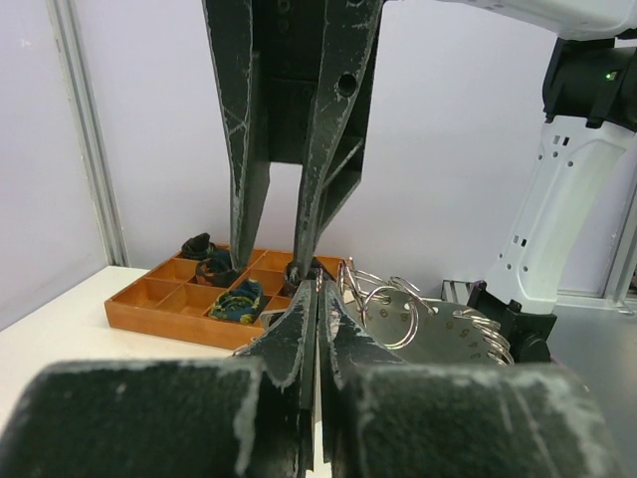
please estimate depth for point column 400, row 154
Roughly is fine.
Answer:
0.70 m.
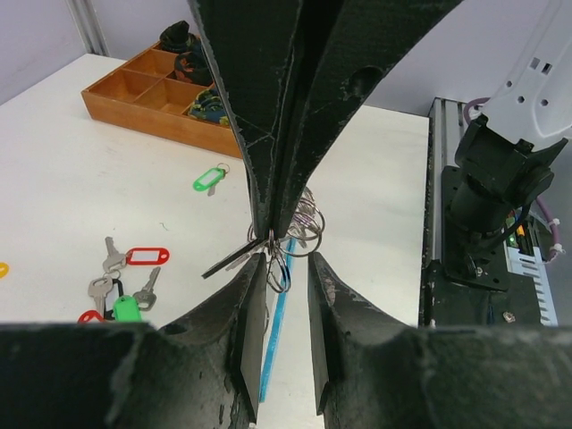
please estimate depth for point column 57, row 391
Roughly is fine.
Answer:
0.03 m.
